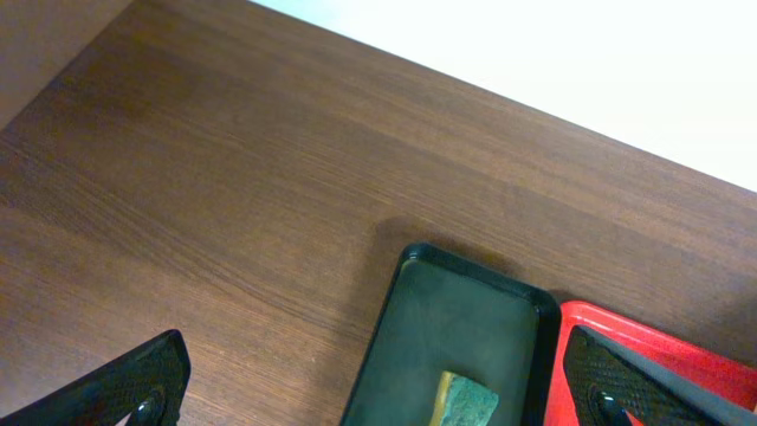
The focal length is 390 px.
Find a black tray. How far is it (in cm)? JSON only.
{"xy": [468, 323], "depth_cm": 43.7}
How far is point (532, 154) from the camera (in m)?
0.557
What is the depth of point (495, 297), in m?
0.453
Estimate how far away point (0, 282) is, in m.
0.394
